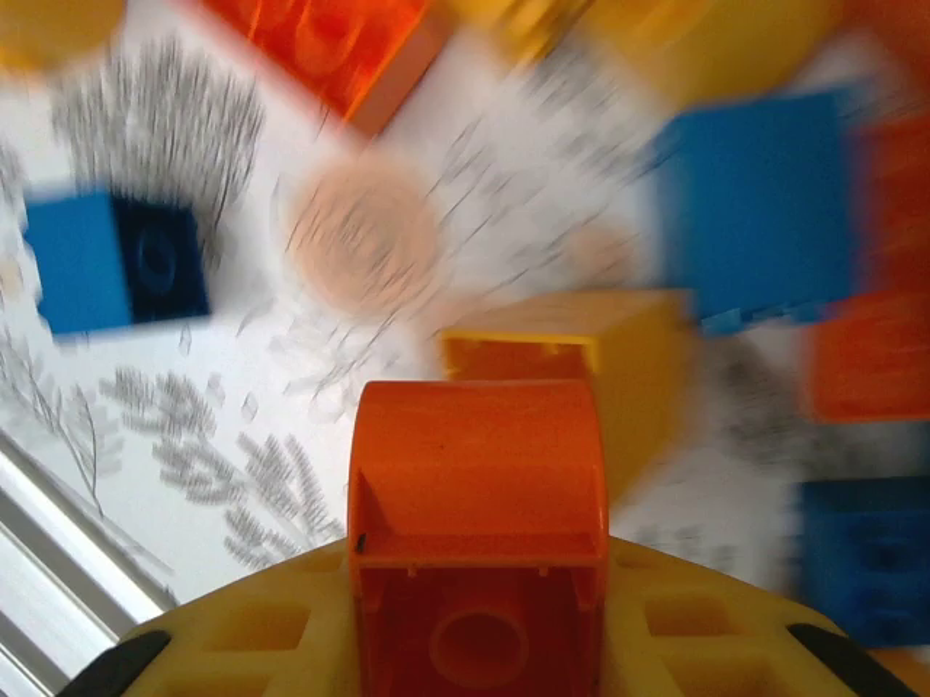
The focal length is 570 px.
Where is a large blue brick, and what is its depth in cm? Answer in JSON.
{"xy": [118, 260], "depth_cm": 11.8}
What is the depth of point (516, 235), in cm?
14.0
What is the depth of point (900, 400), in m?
0.123
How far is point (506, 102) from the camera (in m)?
0.137
